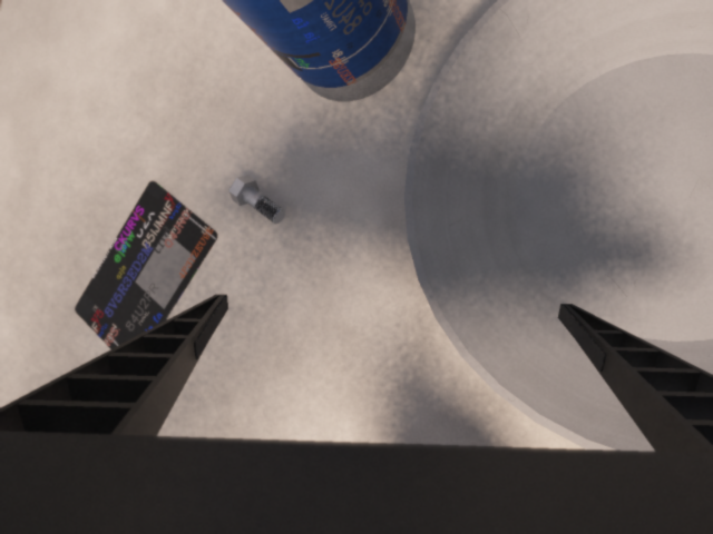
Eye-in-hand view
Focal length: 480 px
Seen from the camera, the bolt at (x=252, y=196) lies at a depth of 21.9 cm.
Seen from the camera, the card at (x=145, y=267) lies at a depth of 24.9 cm.
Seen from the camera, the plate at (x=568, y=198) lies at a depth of 17.9 cm.
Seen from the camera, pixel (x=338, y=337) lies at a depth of 21.0 cm.
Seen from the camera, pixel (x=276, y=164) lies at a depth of 22.8 cm.
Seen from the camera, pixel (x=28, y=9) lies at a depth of 29.7 cm.
